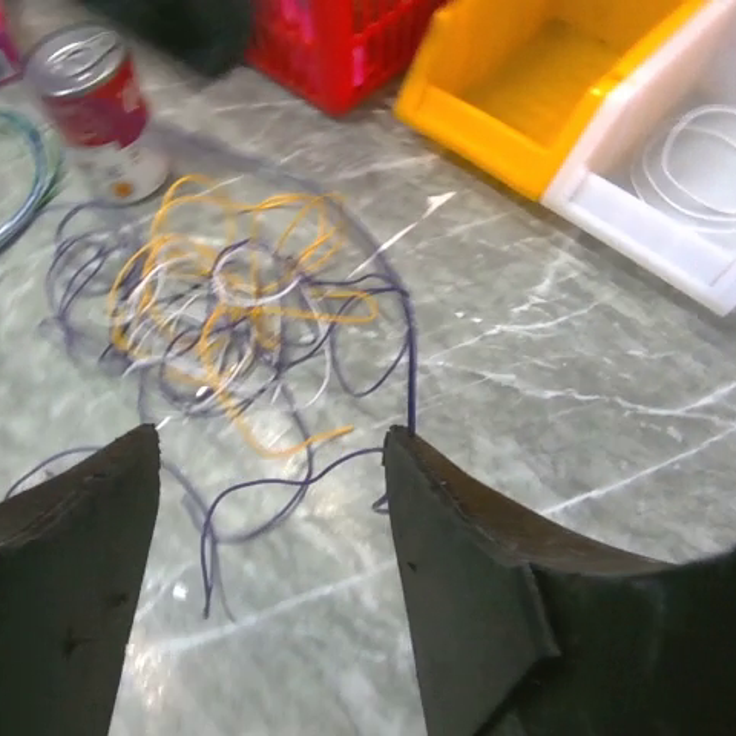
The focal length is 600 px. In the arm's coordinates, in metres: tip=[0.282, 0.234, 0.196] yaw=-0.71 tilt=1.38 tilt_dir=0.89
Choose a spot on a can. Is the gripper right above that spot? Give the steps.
Can: at (105, 117)
Spot straight below the gripper: (331, 572)
Error right in the image ~ -0.130 m
Error up in the image ~ 0.260 m
Image right, in the arm's axes = (cos(yaw), sin(yaw)) = (cos(-0.71), sin(-0.71)) = (0.758, -0.652)
Image up, in the arm's axes = (-sin(yaw), cos(yaw)) = (0.652, 0.758)
Move = error right * image right + error up * image up = -0.130 * (0.758, -0.652) + 0.260 * (0.652, 0.758) = (0.071, 0.282) m
New position = tip + move = (0.282, 0.234) + (0.071, 0.282) = (0.353, 0.516) m
Distance to move = sqrt(0.071**2 + 0.282**2) = 0.291 m
Lined up (within 0.02 m)? 0.291 >= 0.02, so no
